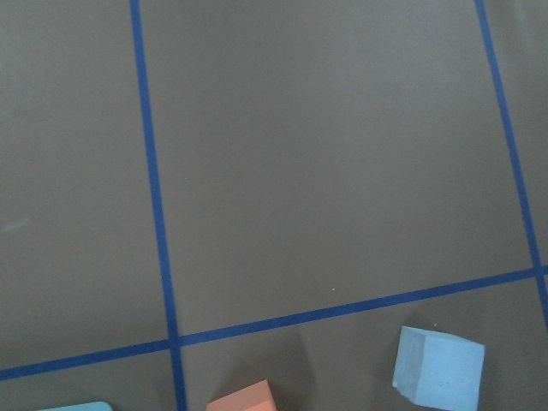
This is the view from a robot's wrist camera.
Range to the spot at pixel (211,289)?
1) 41 centimetres
2) 80 centimetres
1
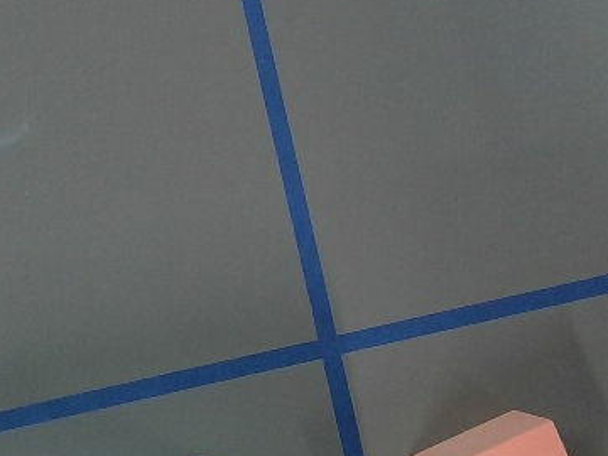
Range to the spot at pixel (352,255)?
1) 75 centimetres
2) 41 centimetres
2
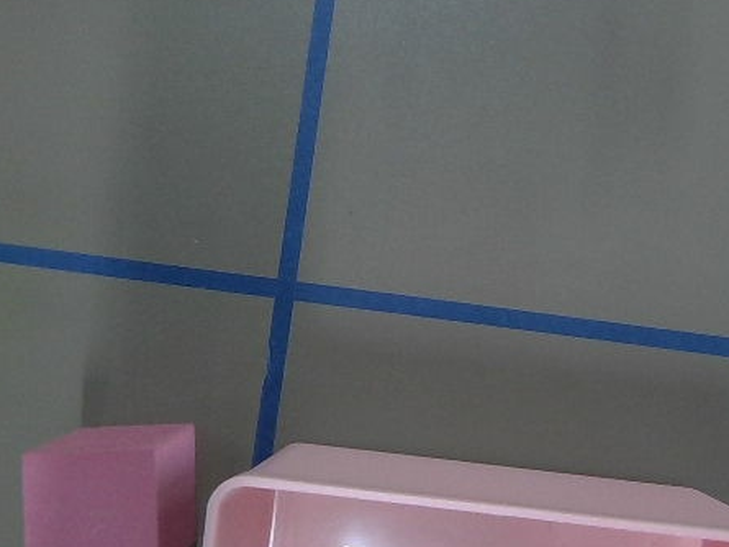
Range to the spot at pixel (27,420)?
1) 26 centimetres
2) 41 centimetres
2
